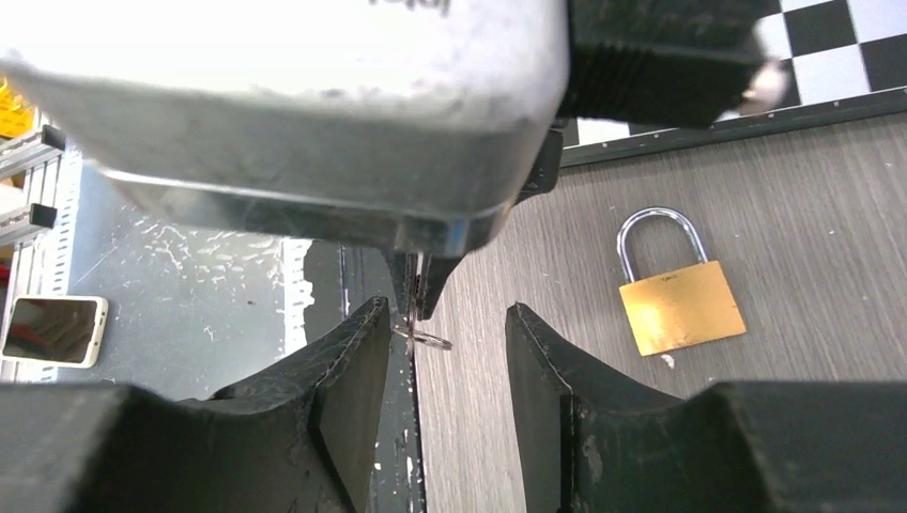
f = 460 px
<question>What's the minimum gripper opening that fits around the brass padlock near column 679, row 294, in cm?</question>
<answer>7 cm</answer>
